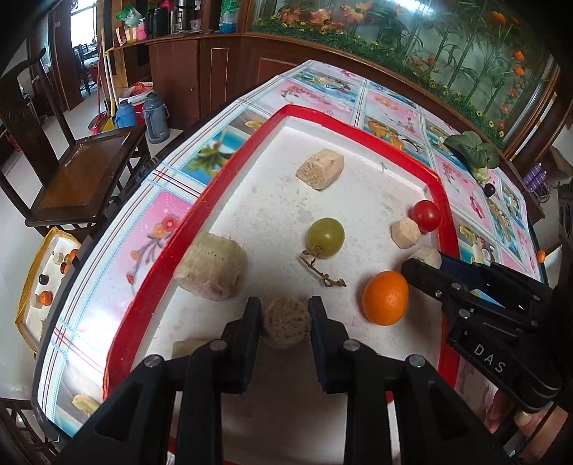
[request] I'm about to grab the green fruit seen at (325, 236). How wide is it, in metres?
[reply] Best guess: 0.025 metres.
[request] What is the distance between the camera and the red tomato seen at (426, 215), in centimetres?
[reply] 17.0 centimetres.
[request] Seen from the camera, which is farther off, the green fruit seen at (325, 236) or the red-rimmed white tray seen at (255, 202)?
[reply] That would be the red-rimmed white tray.
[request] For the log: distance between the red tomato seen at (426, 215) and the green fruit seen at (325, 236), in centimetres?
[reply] Best guess: 11.3 centimetres.
